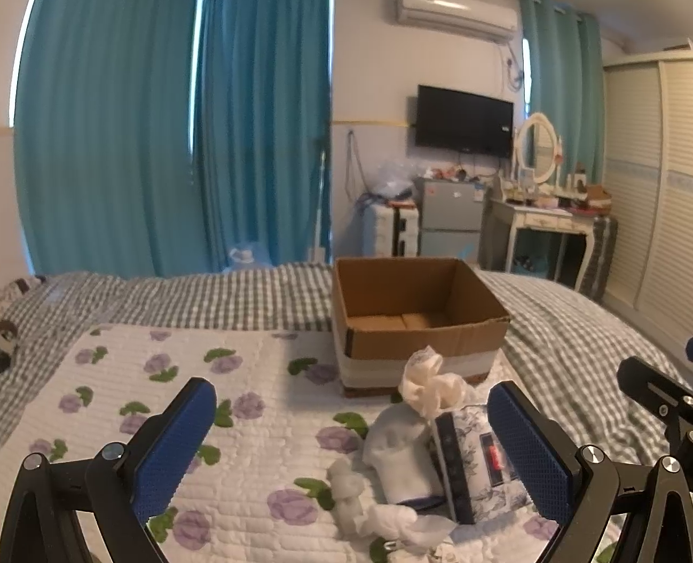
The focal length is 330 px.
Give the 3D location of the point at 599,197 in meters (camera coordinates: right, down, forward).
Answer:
(1.785, -0.602, 1.761)

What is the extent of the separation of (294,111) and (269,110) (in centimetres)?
18.0

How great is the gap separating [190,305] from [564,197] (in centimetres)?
231.9

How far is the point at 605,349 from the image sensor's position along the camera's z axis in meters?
0.413

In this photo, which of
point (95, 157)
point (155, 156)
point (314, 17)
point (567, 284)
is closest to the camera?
point (95, 157)

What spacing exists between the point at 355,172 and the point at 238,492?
2130 millimetres

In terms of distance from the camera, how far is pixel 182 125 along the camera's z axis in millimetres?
1760

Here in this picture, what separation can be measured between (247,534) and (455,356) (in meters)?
0.285

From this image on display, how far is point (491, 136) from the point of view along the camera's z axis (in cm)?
195.2

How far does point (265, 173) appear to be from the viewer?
2199 mm

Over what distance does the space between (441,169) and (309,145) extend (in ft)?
2.997

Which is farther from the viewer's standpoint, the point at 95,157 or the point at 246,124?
the point at 246,124

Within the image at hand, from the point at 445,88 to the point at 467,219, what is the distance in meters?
0.907

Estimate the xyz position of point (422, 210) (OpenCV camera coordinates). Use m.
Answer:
(0.444, -0.414, 1.861)

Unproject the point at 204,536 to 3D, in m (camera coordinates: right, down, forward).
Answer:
(-0.122, 0.218, 0.200)

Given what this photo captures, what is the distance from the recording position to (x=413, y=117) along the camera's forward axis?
1.980m

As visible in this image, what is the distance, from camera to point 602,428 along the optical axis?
11.58 inches

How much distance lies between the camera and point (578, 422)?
31.6 centimetres

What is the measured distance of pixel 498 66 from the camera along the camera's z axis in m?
1.805

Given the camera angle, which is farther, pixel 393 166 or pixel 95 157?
pixel 393 166

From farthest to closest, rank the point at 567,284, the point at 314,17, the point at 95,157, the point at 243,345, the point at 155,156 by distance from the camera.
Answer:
the point at 567,284 → the point at 314,17 → the point at 155,156 → the point at 95,157 → the point at 243,345

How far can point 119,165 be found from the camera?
118.7 centimetres
